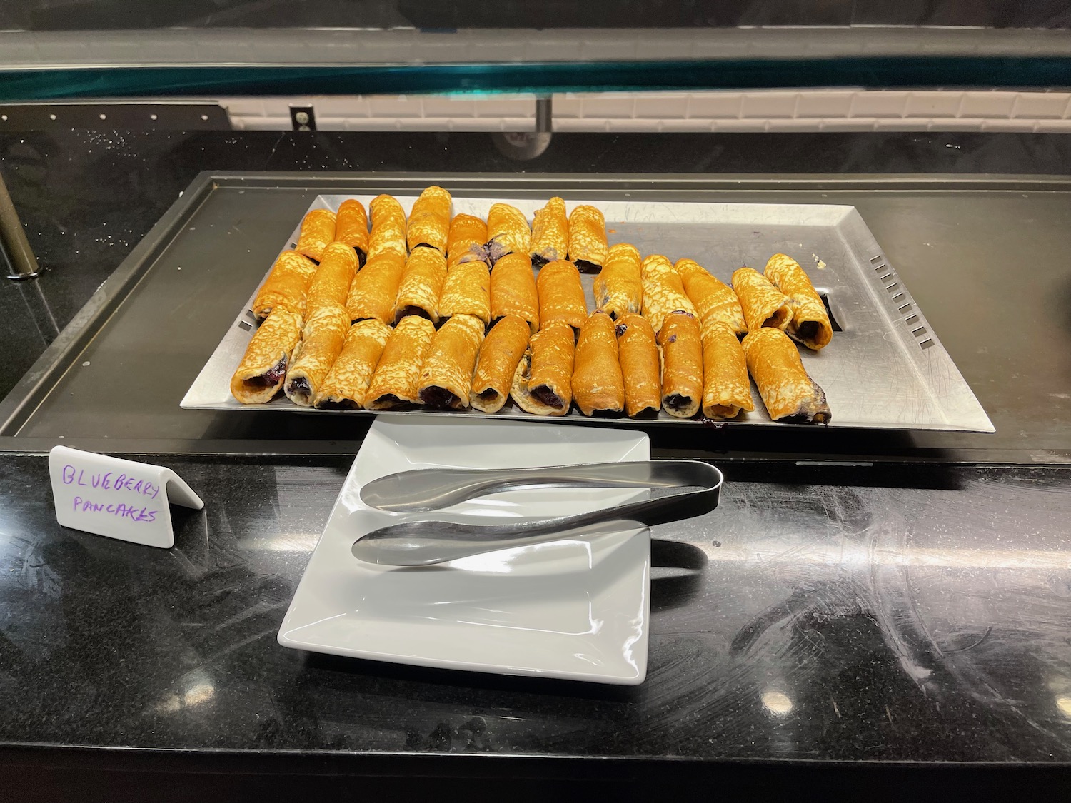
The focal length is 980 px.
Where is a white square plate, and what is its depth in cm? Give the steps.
Pixel: (488, 588)
Endpoints: (308, 569), (648, 562)
Size in the image = √((648 - 308)² + (569 - 562)²) = 340 px
Actual size ≈ 19.8 cm
Depth = focal length · actual size / size in the image = 980 · 19.8 / 340 = 57.1 cm
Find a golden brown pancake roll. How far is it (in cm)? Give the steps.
Pixel: (597, 368)
Endpoints: (595, 312), (600, 415)
Size in the image = √((600 - 595)² + (415 - 312)²) = 103 px
Actual size ≈ 7.5 cm
Depth = focal length · actual size / size in the image = 980 · 7.5 / 103 = 71.4 cm
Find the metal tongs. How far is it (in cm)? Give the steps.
Pixel: (523, 531)
Endpoints: (355, 541), (719, 483)
Size in the image = √((719 - 355)² + (541 - 483)²) = 369 px
Actual size ≈ 22.2 cm
Depth = focal length · actual size / size in the image = 980 · 22.2 / 369 = 59.0 cm
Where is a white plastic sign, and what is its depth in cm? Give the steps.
Pixel: (117, 496)
Endpoints: (49, 475), (199, 509)
Size in the image = √((199 - 49)² + (509 - 475)²) = 154 px
Actual size ≈ 9.9 cm
Depth = focal length · actual size / size in the image = 980 · 9.9 / 154 = 63.0 cm
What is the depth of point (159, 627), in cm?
58.7
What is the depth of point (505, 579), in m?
0.582
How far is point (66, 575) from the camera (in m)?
0.618
